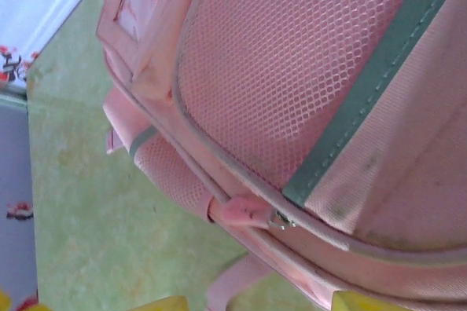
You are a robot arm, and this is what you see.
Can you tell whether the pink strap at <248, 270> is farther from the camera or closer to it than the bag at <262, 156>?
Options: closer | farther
farther
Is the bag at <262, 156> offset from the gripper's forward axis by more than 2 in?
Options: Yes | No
No
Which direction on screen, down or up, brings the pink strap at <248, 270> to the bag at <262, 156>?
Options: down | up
up
